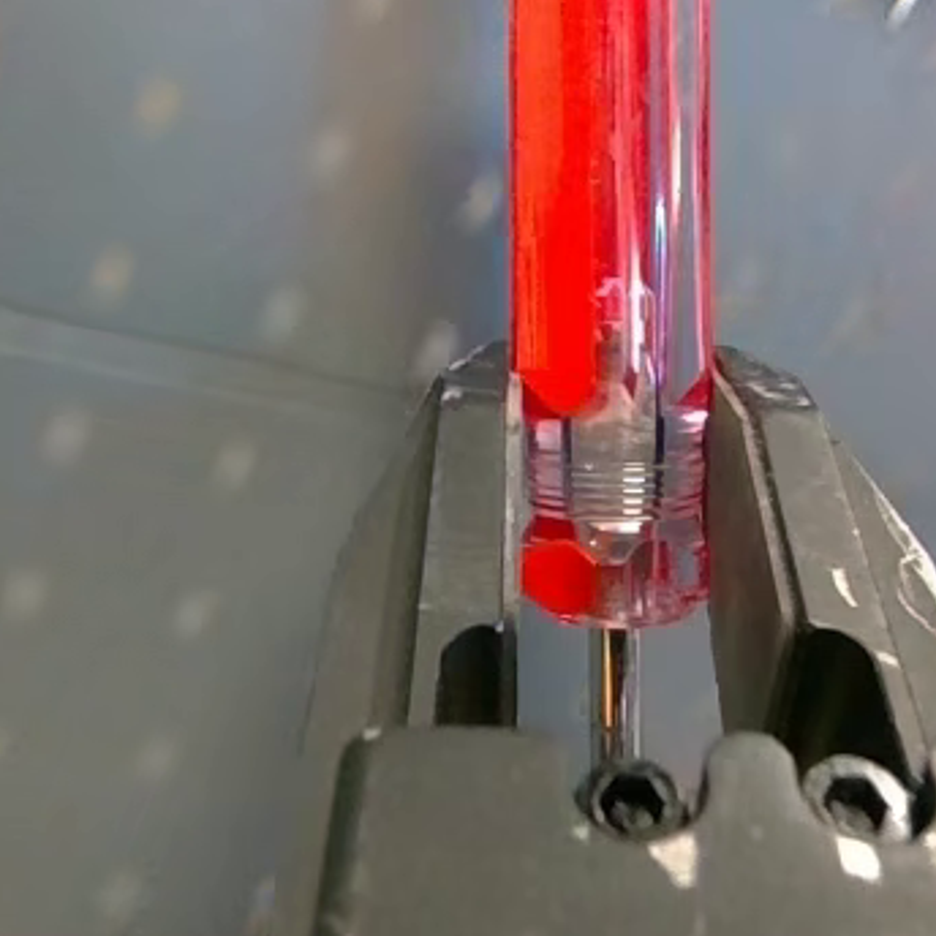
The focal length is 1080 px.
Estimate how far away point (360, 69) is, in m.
0.156
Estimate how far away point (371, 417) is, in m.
0.167
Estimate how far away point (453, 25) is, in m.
0.159
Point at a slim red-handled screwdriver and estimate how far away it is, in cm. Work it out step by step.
Position in the image: (608, 161)
Edges: (510, 214), (711, 214)
Size in the image = 711 − 510 = 201 px
True size ≈ 2.2 cm
Depth = focal length × true size ÷ size in the image = 1080 × 2.2 ÷ 201 = 11.8 cm
